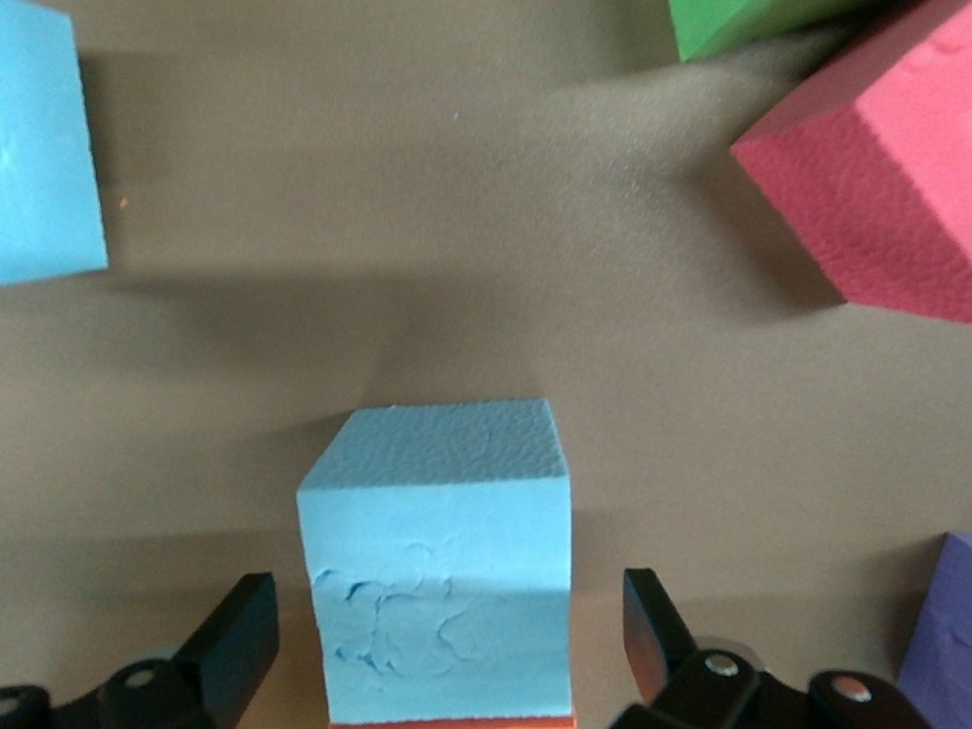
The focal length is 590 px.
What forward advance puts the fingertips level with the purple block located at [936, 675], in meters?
0.017
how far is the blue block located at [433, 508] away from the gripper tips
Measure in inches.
1.9
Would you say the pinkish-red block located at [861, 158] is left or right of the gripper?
right
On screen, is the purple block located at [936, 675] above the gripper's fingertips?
Nope
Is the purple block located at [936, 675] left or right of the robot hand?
right
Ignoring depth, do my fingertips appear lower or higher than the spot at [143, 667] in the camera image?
Higher
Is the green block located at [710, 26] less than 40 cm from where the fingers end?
Yep
